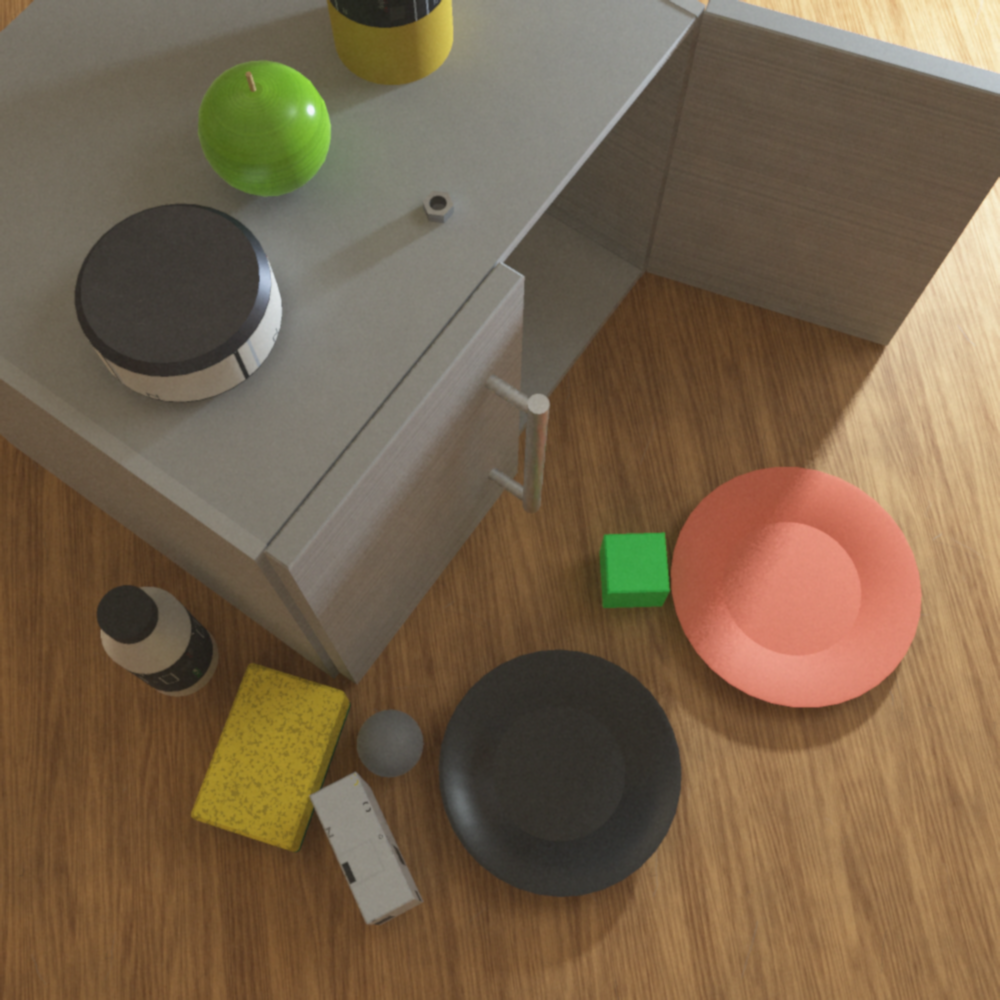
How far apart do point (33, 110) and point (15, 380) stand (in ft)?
0.483

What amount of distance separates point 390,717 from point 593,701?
4.98 inches

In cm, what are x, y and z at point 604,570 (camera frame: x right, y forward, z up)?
(6.5, 74.5, -4.4)

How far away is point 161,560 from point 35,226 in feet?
0.891

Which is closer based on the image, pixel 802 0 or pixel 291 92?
pixel 291 92

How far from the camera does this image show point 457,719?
0.720 m

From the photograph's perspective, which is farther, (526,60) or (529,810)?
(529,810)

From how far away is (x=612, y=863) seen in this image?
0.695 m

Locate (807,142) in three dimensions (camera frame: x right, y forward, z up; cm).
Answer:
(17.2, 66.6, 20.0)

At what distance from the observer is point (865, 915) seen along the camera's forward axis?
0.701m

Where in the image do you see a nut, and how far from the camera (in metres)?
(438, 199), 0.563 metres

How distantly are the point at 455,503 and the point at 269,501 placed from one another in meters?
0.192

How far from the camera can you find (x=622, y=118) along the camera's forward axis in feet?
2.329

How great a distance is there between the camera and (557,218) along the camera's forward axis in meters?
0.851

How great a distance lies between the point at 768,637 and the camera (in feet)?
2.472

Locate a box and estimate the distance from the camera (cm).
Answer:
[366,850], 63.8 cm

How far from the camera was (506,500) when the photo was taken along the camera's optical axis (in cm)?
78.9

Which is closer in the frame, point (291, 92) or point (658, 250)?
point (291, 92)

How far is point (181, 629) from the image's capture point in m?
0.672
